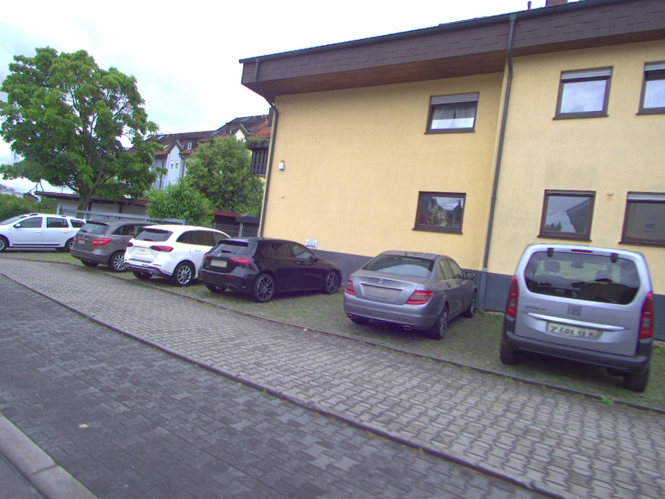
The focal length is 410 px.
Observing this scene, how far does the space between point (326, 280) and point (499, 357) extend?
5.59 meters

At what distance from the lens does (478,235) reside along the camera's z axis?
37.9ft

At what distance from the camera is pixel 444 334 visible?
729 centimetres

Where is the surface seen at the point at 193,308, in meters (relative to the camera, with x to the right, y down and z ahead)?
(-2.81, 1.15, 8.18)

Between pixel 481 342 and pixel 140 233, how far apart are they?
29.5 feet

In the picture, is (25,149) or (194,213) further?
(25,149)

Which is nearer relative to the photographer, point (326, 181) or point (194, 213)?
point (326, 181)

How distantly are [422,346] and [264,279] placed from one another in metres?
4.18

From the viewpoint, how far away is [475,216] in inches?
458

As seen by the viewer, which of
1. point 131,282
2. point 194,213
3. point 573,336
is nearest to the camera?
point 573,336

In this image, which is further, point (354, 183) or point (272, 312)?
point (354, 183)

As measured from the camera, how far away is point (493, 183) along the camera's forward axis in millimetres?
10707

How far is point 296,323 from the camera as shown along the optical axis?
25.1 feet

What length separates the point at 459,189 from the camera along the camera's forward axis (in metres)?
11.9

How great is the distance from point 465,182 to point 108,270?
11197mm

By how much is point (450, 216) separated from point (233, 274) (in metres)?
9.27

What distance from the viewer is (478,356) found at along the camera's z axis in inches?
258

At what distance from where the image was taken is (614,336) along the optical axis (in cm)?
526

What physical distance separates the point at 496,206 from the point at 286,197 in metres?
7.36

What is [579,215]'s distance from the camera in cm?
986

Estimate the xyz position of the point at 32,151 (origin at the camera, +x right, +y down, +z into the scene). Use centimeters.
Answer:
(-1529, -477, 2068)

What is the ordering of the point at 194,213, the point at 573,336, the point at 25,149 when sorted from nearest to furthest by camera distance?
1. the point at 573,336
2. the point at 194,213
3. the point at 25,149

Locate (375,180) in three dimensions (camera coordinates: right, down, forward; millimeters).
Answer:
(1365, -2131, 13254)
